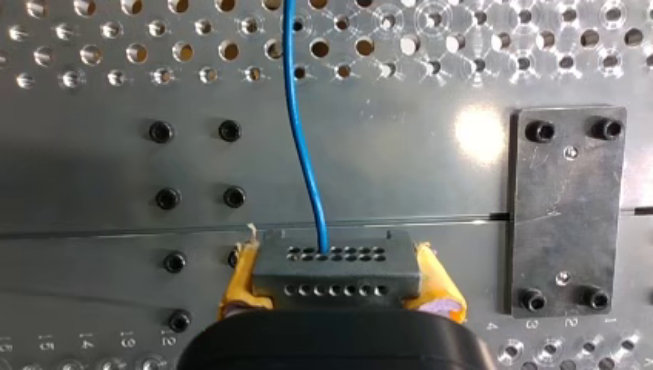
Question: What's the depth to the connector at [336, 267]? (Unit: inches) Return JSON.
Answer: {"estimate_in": 4.5}

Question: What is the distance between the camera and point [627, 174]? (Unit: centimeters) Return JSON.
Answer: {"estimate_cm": 22.0}

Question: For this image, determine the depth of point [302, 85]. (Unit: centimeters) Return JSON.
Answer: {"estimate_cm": 20.8}

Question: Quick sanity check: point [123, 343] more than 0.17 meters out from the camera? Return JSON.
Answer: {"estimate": true}

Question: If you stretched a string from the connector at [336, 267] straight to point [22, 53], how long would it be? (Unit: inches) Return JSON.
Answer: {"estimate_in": 7.1}

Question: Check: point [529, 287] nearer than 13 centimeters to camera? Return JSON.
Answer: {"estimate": false}

